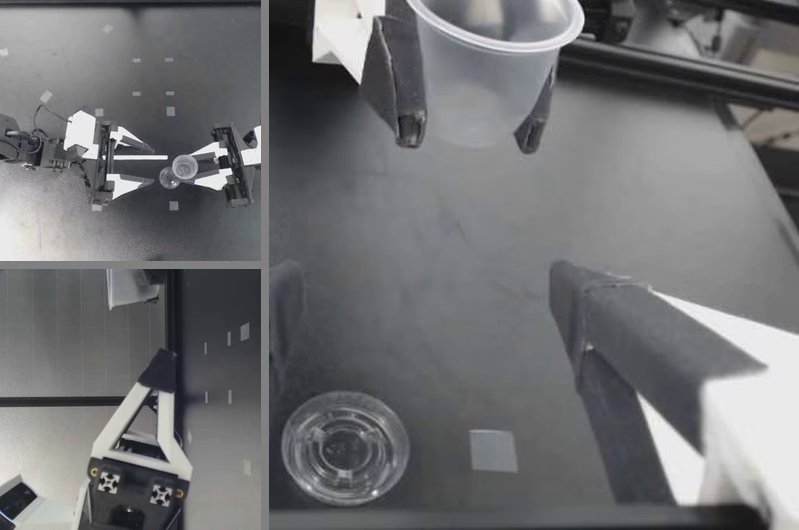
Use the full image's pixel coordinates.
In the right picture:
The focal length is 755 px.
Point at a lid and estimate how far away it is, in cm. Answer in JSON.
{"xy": [345, 448], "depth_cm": 28.8}
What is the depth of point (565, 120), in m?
0.496
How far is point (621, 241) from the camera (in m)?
0.417
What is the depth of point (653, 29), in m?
0.630
